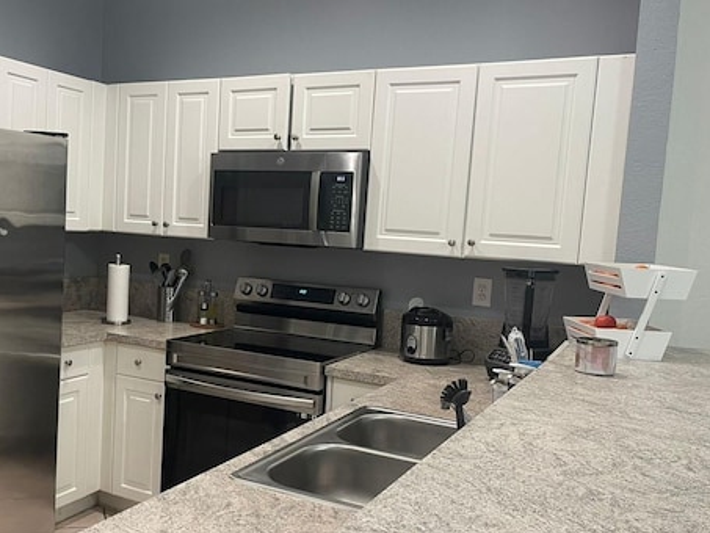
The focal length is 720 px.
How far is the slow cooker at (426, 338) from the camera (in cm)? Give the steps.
Edges: (426, 305), (426, 364)
True span ~ 25.1 cm
Span in pixels = 364 - 305 = 59 px
Depth = focal length * true span / span in pixels = 720 * 25.1 / 59 = 306.3 cm
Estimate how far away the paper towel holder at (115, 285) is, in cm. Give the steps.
Edges: (120, 254), (117, 326)
True span ~ 37.5 cm
Span in pixels = sqrt((120 - 117)**2 + (326 - 254)**2) = 72 px
Depth = focal length * true span / span in pixels = 720 * 37.5 / 72 = 375.0 cm
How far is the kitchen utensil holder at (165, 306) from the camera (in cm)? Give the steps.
Edges: (166, 286), (165, 322)
True span ~ 19.6 cm
Span in pixels = sqrt((166 - 165)**2 + (322 - 286)**2) = 36 px
Depth = focal length * true span / span in pixels = 720 * 19.6 / 36 = 392.0 cm
